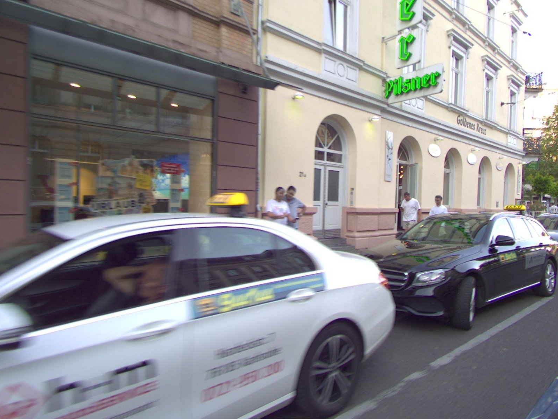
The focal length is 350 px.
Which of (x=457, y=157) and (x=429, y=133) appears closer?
(x=429, y=133)

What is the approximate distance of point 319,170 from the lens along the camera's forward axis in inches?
394

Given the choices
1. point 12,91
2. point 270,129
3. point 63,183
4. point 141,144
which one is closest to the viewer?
point 12,91

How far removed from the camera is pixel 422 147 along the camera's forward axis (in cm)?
1293

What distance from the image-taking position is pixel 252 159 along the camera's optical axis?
7.74 meters

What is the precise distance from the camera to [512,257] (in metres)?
5.04

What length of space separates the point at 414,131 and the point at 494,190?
809 centimetres

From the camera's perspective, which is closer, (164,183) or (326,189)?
(326,189)

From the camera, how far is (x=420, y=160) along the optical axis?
13089 mm

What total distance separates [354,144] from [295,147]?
253 centimetres

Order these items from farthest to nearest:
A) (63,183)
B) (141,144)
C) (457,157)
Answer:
(457,157) → (141,144) → (63,183)

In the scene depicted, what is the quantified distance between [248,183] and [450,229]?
4.20 metres

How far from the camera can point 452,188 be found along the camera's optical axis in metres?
15.5

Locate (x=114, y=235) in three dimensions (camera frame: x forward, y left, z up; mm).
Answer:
(1826, 855, -131)

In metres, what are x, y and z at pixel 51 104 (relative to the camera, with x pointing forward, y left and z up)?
(7.43, 4.79, 2.12)

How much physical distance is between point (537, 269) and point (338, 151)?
608 cm

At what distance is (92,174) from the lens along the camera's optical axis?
5.78 metres

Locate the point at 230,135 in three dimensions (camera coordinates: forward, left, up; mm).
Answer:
(7358, 1034, 1508)

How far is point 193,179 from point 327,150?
165 inches

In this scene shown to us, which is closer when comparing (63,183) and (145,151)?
(63,183)

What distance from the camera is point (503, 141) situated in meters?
17.5

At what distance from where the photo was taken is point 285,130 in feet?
28.2

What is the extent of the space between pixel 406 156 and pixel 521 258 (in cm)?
873
